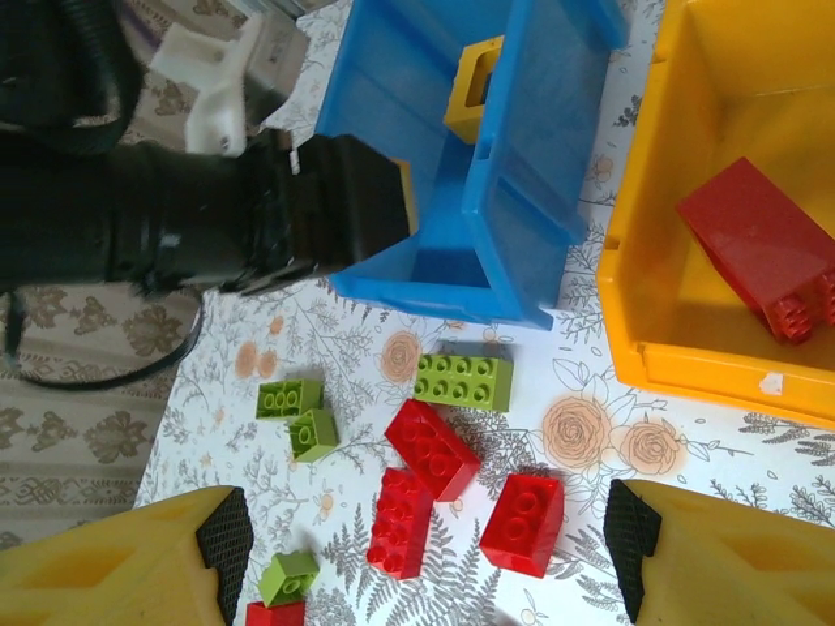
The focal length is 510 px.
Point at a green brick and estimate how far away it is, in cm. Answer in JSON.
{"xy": [463, 381], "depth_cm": 32.3}
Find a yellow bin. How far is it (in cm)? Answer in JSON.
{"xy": [652, 300], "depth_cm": 24.5}
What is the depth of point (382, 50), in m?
0.361
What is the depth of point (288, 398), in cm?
43.0
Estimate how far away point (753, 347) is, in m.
0.240
